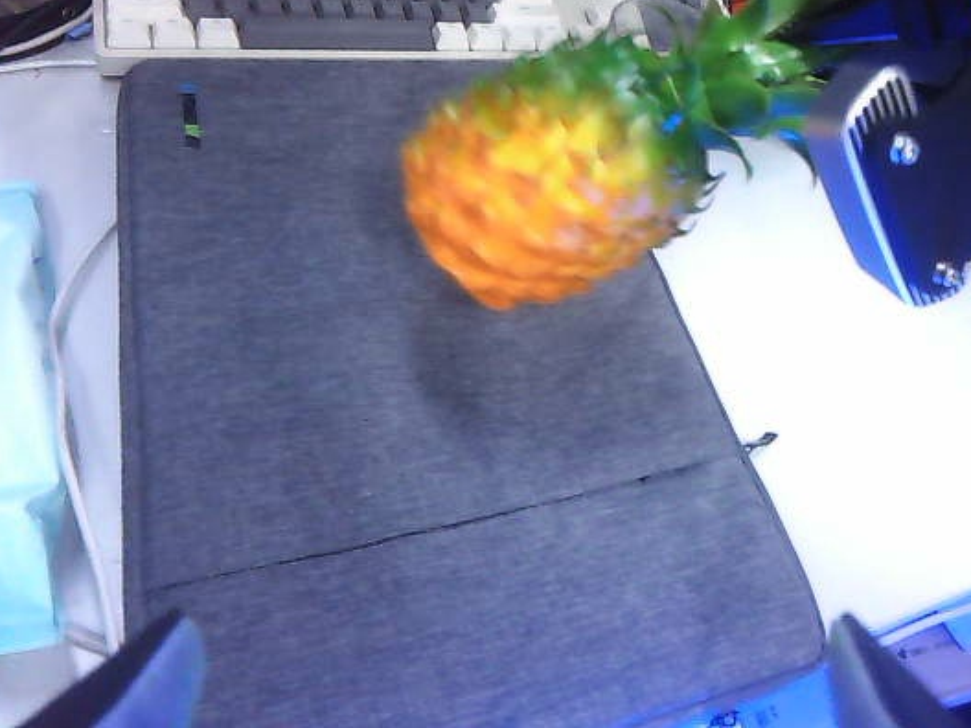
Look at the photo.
Say the depth of the pineapple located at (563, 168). ~30.4 centimeters
